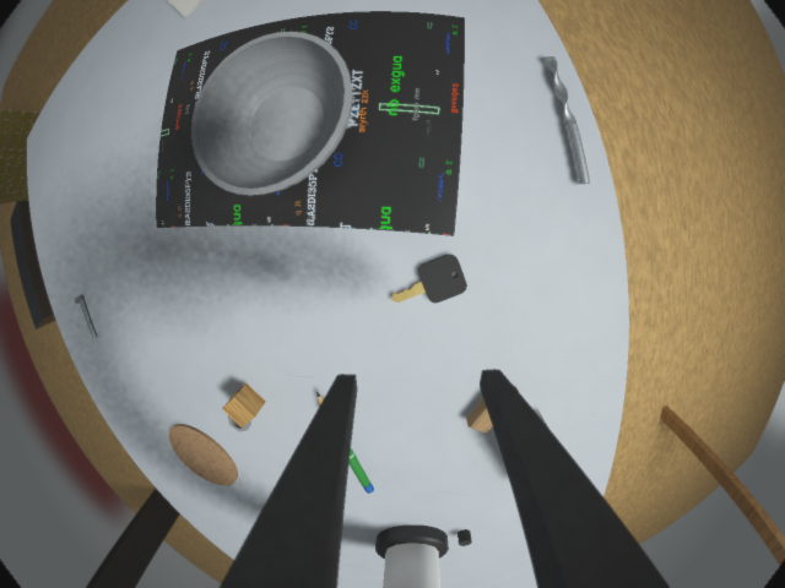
<question>distance left right from fingers to the drill bit at 569,124? Tell me briefly.</question>
<answer>106 mm right.</answer>
<question>whats the distance to the key at 437,281 from the gripper fingers
Tell me briefly.</question>
<answer>Close to 86 mm.</answer>
<question>Align with the hex key at 87,315: left or right? Answer in a sentence.</question>
<answer>I'd say left.</answer>
<question>What lateral offset do the fingertips have to make up to be aligned with the coaster at 202,455? Tell me briefly.</question>
<answer>224 mm left.</answer>
